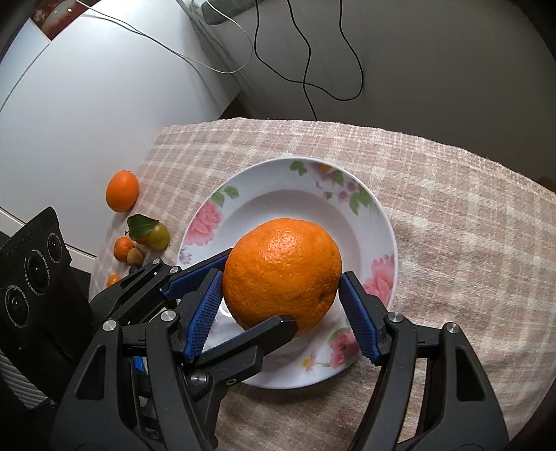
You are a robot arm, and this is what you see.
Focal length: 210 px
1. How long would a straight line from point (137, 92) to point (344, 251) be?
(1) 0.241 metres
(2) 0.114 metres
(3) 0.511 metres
3
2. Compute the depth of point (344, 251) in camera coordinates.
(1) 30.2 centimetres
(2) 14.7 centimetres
2
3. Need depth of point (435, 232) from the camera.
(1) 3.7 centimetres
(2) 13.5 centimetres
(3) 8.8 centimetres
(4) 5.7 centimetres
2
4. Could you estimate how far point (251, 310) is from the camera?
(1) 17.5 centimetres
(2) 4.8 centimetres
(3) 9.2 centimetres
3
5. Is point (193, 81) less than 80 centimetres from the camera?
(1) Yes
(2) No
1
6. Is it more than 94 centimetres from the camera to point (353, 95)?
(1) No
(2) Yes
1
